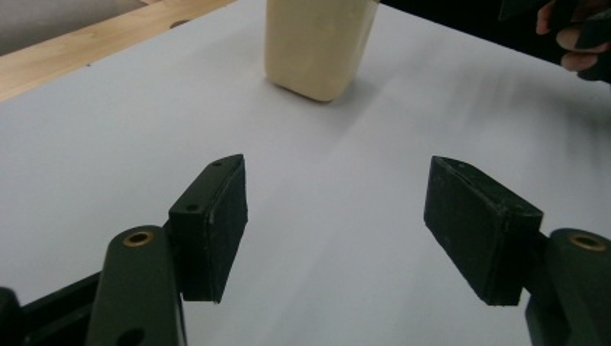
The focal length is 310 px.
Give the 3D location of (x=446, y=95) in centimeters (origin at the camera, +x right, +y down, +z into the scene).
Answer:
(15.8, -8.7, 35.0)

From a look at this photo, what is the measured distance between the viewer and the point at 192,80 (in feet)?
0.998

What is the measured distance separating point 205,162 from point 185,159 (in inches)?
0.61

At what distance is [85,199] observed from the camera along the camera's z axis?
0.672ft

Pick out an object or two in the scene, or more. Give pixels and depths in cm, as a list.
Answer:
- cup (317, 46): 26.0 cm

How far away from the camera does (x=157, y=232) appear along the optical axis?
0.072m

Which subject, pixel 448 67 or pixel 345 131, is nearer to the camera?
pixel 345 131

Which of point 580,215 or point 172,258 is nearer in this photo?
point 172,258

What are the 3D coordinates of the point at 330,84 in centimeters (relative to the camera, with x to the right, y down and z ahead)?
(2.3, -8.1, 28.5)

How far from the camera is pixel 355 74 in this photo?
1.080 feet

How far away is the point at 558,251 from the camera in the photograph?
6.2 cm

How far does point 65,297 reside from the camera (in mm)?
61

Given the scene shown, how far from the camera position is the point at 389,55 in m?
0.390

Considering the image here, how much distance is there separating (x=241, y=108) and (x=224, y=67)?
70mm

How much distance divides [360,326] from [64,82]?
1.031 feet

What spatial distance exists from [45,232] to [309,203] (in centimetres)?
16.6

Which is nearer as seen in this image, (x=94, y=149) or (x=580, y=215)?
(x=94, y=149)

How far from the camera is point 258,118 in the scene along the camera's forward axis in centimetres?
28.2
